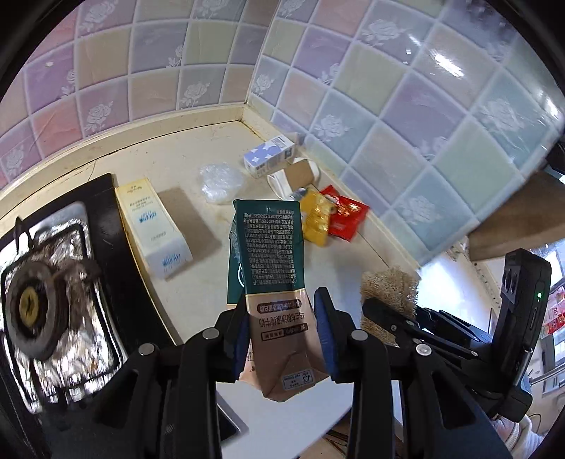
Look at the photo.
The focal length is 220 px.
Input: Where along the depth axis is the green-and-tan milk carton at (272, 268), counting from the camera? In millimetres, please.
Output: 105 millimetres
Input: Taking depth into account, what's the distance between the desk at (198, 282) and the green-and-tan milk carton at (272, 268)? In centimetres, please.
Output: 16.7 centimetres
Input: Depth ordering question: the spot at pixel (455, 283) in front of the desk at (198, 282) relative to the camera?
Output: no
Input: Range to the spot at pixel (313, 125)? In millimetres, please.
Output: 339 millimetres
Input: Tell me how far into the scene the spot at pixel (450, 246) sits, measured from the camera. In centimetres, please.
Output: 24.8 centimetres
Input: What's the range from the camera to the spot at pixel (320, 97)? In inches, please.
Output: 11.8 inches
